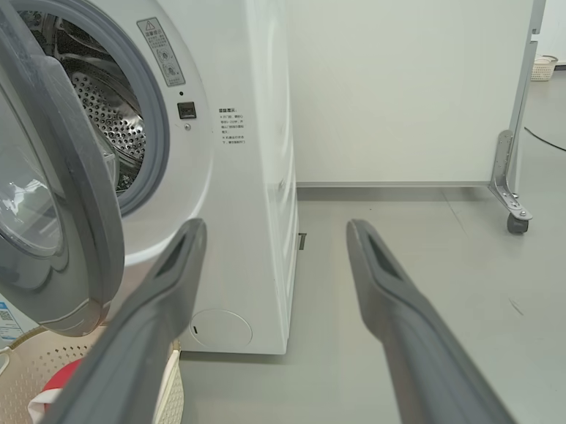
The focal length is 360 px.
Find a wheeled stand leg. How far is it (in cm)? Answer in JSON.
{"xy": [517, 221], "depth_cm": 87.7}
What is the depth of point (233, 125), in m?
0.423
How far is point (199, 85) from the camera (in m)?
0.418
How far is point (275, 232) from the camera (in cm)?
51.7
